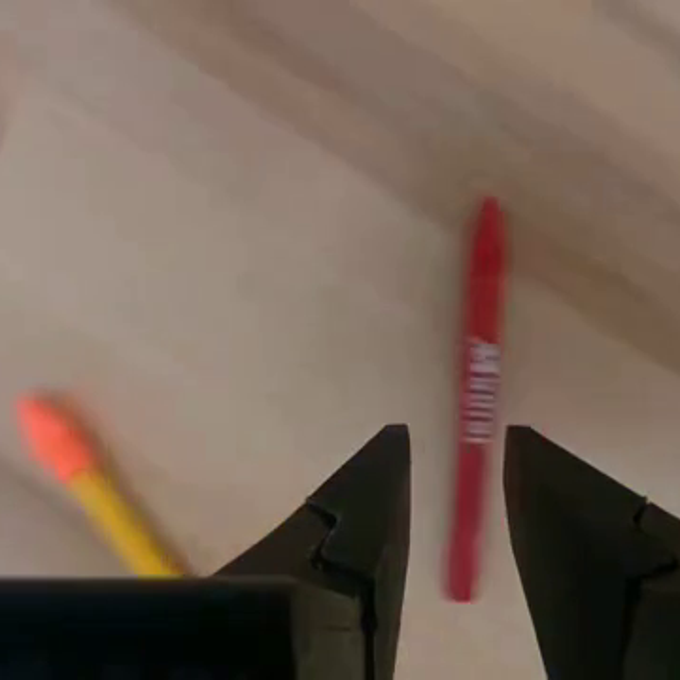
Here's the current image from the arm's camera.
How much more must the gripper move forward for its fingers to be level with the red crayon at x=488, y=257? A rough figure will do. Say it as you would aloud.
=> Three centimetres.
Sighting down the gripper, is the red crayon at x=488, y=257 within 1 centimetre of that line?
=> No.
